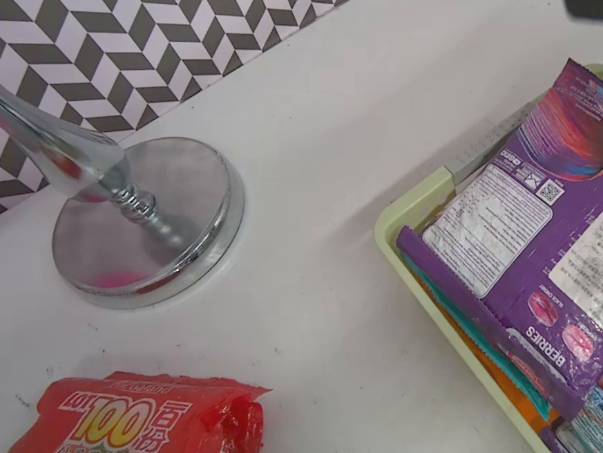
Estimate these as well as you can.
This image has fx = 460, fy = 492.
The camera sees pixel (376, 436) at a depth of 323 millimetres.
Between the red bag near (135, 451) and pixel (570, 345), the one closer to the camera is pixel (570, 345).
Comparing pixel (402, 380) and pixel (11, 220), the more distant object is pixel (11, 220).
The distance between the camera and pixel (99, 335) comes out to 447 millimetres.
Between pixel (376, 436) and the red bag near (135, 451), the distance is 145 millimetres.
